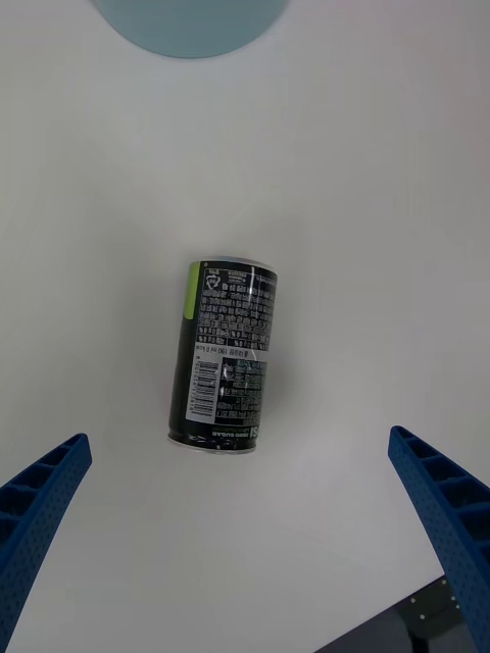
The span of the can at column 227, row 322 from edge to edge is 1.9 in.
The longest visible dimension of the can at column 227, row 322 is 3.9 in.
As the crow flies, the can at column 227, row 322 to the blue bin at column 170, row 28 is 7.3 in.
